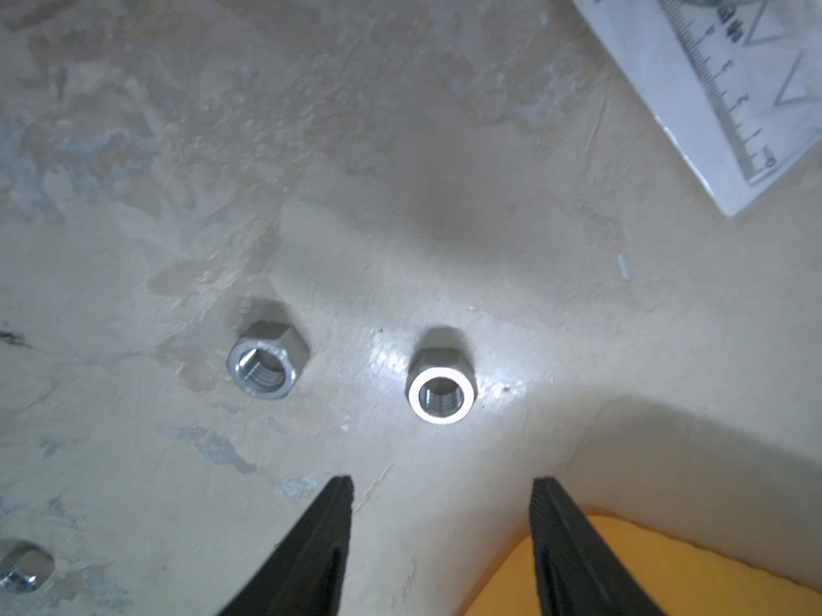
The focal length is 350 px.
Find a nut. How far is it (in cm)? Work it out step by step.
Location: (268, 355)
Opposite edges: (247, 393), (288, 325)
Size in pixels = sqrt((288 - 247)^2 + (393 - 325)^2) = 79 px
True size: about 2.7 cm
Distance from the camera = focal length * true size / size in pixels = 350 * 2.7 / 79 = 12.0 cm
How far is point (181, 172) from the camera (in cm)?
10.7
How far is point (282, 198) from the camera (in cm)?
11.0
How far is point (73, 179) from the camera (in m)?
0.108
